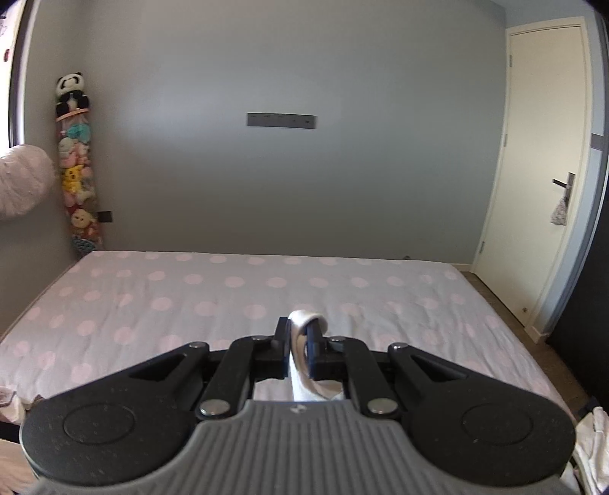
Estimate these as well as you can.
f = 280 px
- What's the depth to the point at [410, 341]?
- 0.77 m
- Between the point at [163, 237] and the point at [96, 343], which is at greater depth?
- The point at [163, 237]
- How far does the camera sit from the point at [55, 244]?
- 1.53 m
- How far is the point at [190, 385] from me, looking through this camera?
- 0.07 m
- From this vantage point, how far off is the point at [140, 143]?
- 1.65 m
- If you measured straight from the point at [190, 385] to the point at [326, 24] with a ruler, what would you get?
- 2.03 m
